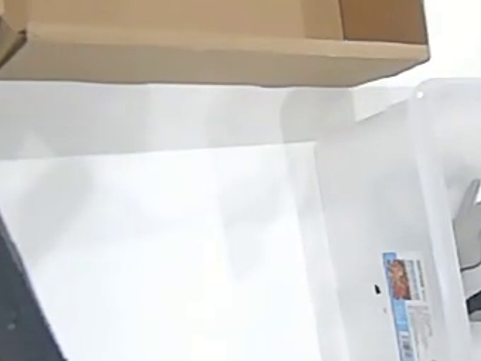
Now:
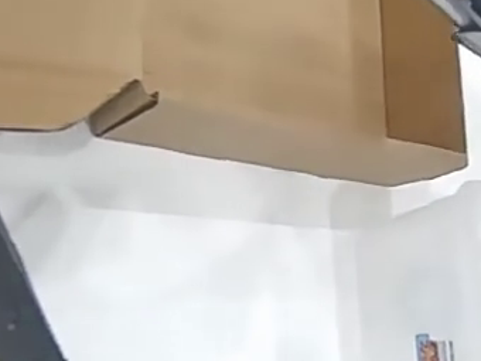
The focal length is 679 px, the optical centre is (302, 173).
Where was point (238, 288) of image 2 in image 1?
[182, 223]
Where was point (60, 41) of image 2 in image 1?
out of view
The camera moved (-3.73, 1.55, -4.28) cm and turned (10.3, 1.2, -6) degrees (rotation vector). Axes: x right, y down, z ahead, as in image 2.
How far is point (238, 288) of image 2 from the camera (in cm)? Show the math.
In image 1: (182, 223)
Lens distortion: small
Without the rotation = (182, 223) rotated by (-10.3, -1.2, 6) degrees = (152, 335)
Disparity in x = 152 - 238 = -86 px
Pixels from centre = 152 - 302 = -150 px
Depth = (focal length · move right - pixels from centre · move ahead) / disparity = (679 · (-3.73) - (-150) · (-4.28)) / (-86) = (-2532.67 - 642) / (-86) = -3174.67 / (-86) = 36.9 cm
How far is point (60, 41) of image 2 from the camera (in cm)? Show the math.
In image 1: out of view, so can't triangulate
Estimated depth ≈ 27.8 cm
